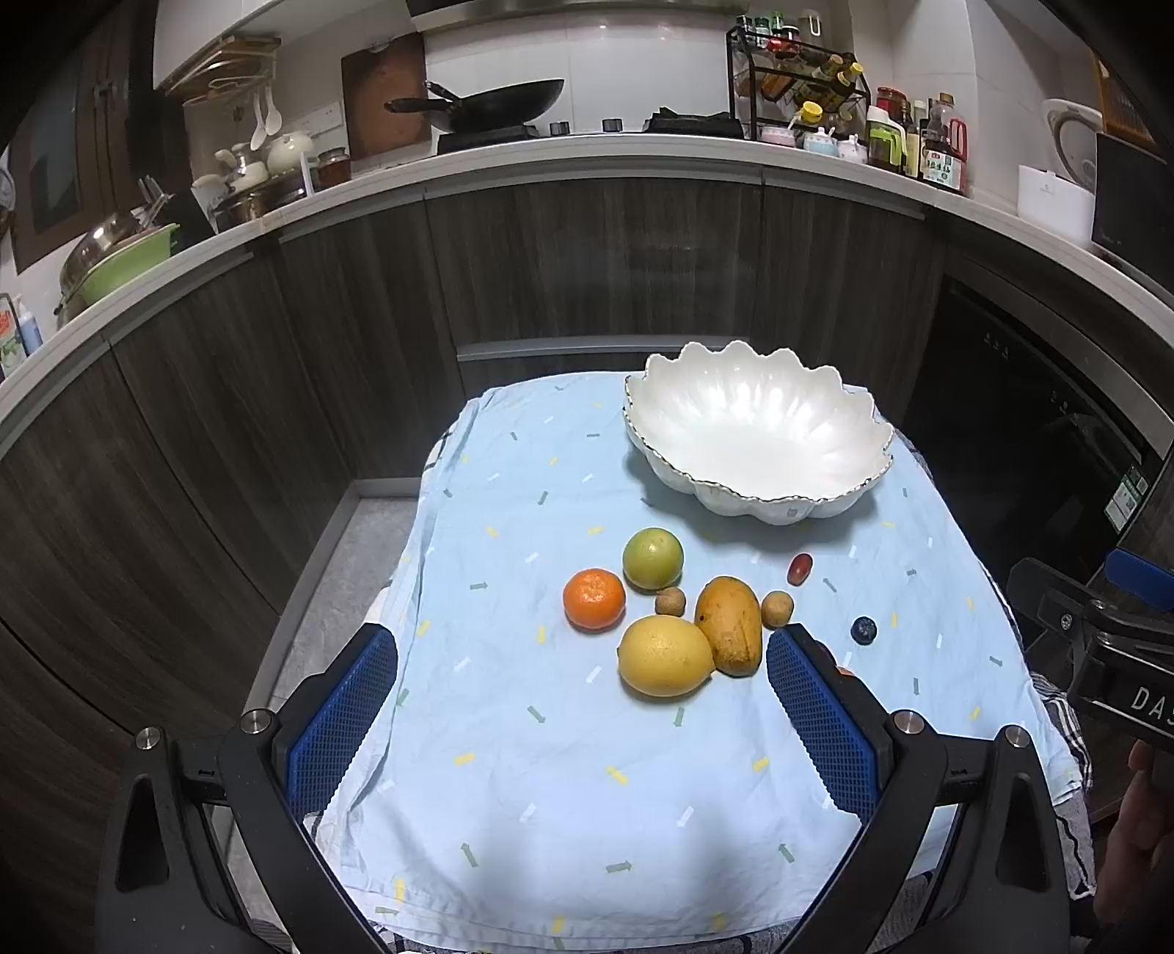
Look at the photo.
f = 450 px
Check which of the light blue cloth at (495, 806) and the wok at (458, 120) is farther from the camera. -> That would be the wok.
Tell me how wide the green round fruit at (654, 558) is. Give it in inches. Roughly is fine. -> That'd be about 2 in.
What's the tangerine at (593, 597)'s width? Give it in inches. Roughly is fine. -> Roughly 2 in.
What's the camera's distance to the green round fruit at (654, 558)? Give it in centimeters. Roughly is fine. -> The green round fruit at (654, 558) sits about 33 cm away.
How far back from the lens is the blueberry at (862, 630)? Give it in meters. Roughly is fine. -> Close to 0.29 m.
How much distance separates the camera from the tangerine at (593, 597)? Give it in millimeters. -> Close to 311 mm.
